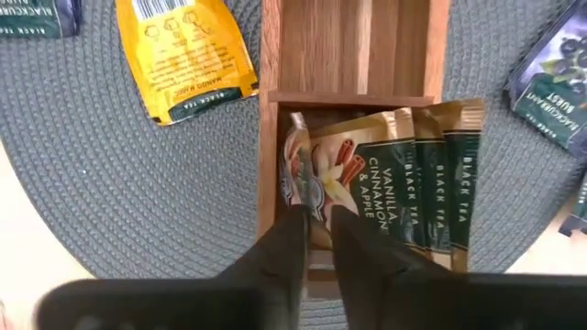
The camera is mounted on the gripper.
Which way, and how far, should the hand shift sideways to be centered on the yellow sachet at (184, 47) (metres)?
Seen from the wrist camera, the yellow sachet at (184, 47) is offset from the fingertips by 0.067 metres to the left.
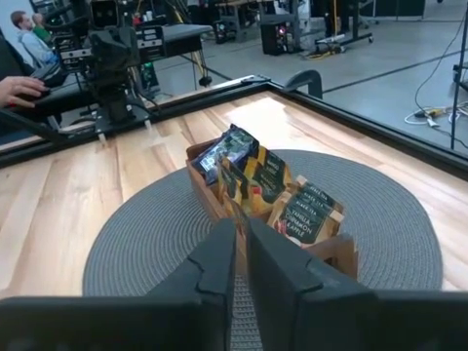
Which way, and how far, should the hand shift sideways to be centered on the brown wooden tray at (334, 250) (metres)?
Seen from the wrist camera, the brown wooden tray at (334, 250) is offset from the fingertips by 0.082 metres to the right.
